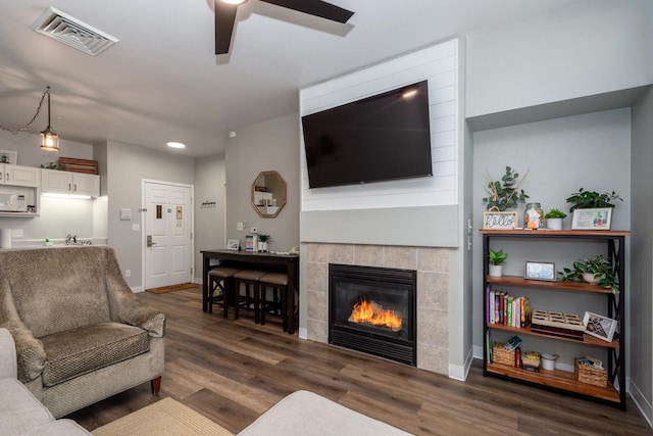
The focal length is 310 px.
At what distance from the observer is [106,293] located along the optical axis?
242cm

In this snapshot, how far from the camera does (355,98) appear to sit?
2.95m

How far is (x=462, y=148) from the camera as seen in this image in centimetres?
241

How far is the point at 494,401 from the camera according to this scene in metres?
2.11

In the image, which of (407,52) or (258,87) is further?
(258,87)

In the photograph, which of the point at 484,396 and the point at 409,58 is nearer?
the point at 484,396

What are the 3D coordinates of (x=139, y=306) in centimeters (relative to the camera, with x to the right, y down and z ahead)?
(-135, 64, 224)

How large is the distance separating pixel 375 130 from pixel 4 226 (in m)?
5.54

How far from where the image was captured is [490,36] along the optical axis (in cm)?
238

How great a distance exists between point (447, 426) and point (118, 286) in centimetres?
249

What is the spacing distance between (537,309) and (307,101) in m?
2.85

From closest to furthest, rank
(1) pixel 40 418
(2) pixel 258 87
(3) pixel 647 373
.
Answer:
(1) pixel 40 418
(3) pixel 647 373
(2) pixel 258 87

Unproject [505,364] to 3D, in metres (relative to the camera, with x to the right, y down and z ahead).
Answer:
(1.43, 1.16, 2.48)

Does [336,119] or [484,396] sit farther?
[336,119]

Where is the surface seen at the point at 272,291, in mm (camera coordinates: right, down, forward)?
(-716, 982, 4160)

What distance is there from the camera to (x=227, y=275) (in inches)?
156

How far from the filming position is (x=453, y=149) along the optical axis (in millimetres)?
2436

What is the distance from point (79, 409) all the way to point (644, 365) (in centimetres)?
351

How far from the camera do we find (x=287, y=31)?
7.67 feet

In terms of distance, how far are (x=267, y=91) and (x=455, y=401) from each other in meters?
3.27

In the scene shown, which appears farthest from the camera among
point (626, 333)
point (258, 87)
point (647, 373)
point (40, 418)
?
point (258, 87)

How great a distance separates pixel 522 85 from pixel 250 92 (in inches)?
100

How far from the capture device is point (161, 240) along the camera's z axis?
5.95 meters
